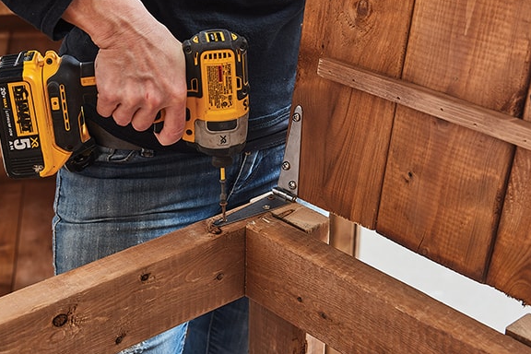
Operator: Tell me how far into the scene the drill bit sits, measured from the camera. Roughly is fine.
Robot: Approximately 4 feet.
Operator: Can you tell how far the yellow and black power tool is from the camera? Roughly is fine.
Robot: The depth is 4 feet.
